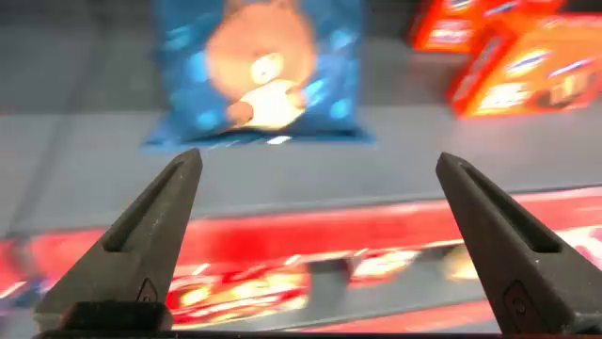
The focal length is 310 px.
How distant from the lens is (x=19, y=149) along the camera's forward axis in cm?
25.6

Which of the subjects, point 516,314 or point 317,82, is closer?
point 516,314

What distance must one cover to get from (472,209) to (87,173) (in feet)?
0.89

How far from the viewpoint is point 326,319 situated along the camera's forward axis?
0.58 metres

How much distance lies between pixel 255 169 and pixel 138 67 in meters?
0.20

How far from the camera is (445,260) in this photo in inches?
26.68

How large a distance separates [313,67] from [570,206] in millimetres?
288

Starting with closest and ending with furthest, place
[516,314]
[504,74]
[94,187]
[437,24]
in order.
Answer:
[516,314] → [94,187] → [504,74] → [437,24]

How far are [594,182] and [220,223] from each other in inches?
14.38

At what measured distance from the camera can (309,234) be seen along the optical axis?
252 mm

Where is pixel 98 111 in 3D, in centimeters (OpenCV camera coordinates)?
(-19.2, -5.3, 29.3)

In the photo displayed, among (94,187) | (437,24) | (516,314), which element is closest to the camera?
(516,314)

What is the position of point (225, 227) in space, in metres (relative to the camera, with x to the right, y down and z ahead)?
(-0.056, 0.046, 0.233)

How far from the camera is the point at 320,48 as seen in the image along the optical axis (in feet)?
0.84

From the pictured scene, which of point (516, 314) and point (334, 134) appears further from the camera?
point (334, 134)

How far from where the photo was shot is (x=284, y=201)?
248 millimetres

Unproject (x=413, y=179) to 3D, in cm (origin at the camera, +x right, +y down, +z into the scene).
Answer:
(10.5, 1.1, 28.1)

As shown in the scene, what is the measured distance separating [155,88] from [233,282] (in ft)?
1.06

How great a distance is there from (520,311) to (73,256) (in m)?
0.26

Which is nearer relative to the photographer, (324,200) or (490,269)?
(490,269)

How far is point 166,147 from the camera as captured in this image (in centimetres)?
27.2

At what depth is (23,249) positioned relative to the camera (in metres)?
0.21

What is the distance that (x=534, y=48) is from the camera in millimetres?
292
